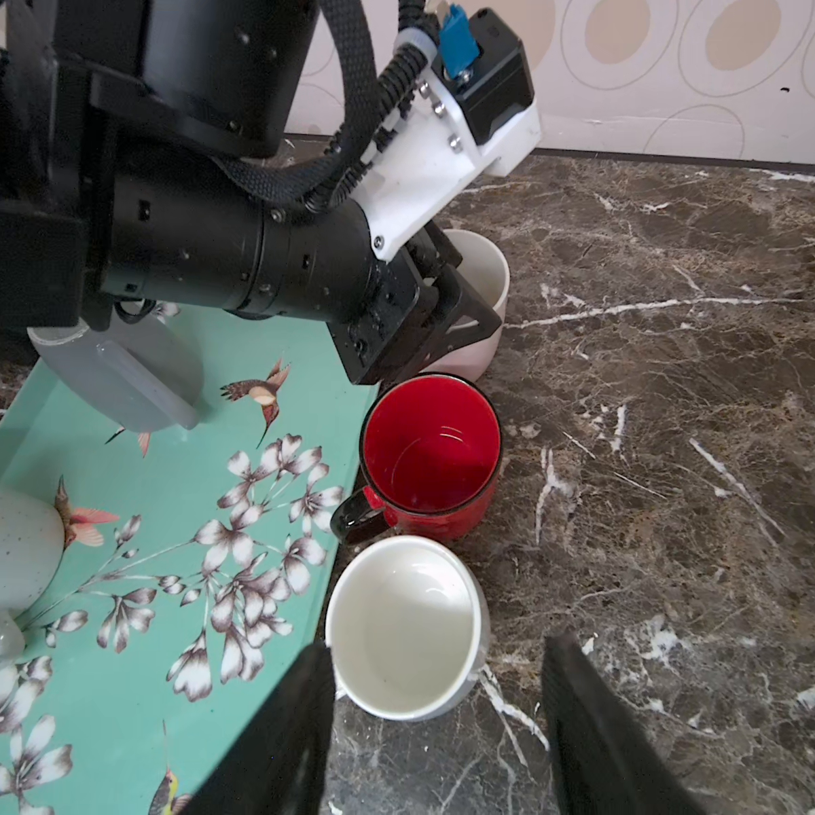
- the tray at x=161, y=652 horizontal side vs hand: left
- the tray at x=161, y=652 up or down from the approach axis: down
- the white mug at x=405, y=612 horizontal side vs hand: left
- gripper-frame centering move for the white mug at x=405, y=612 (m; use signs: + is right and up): -0.02, -0.12
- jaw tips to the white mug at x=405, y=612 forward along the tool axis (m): 0.11
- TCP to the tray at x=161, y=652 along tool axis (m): 0.14
